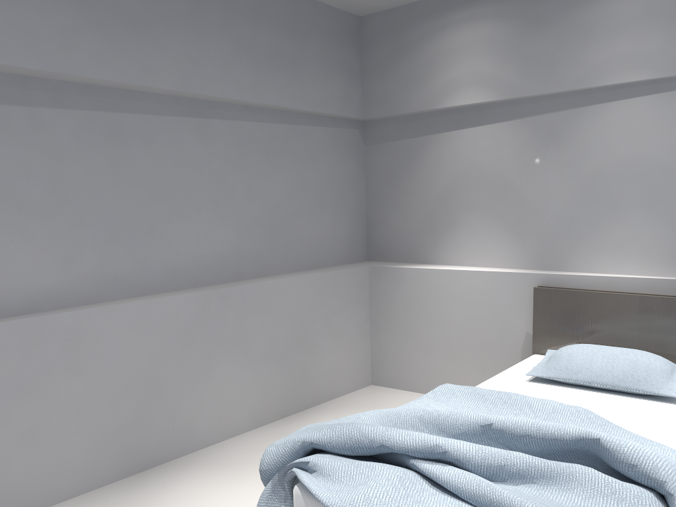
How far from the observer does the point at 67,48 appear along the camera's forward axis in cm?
268

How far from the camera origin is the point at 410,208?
172 inches

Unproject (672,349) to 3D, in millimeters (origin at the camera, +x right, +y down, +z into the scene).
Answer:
(1770, 508, 3098)

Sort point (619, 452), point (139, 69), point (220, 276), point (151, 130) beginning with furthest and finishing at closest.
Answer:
point (220, 276), point (151, 130), point (139, 69), point (619, 452)

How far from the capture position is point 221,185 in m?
3.55

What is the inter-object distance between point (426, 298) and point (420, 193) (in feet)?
2.58

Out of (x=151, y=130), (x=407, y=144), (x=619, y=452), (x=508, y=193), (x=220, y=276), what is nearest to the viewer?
(x=619, y=452)

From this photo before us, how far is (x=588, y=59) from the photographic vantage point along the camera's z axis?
341 cm

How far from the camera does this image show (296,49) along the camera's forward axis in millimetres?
3847

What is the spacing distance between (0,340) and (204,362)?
108 centimetres

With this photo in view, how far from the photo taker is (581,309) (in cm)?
340

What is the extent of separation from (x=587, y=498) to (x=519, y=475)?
0.66ft

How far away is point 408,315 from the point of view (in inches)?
164

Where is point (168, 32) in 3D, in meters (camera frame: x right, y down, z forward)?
(-0.89, -1.17, 3.09)

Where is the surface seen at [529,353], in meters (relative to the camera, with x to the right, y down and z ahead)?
(1.22, 0.63, 3.71)

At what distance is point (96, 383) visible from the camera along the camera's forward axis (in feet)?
9.43

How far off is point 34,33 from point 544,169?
289 centimetres

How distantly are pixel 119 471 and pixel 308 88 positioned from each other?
2.59 meters

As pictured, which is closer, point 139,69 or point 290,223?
point 139,69

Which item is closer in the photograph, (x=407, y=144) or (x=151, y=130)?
(x=151, y=130)

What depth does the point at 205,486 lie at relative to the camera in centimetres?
289

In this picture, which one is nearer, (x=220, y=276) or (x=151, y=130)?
(x=151, y=130)

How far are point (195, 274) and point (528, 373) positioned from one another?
193 cm
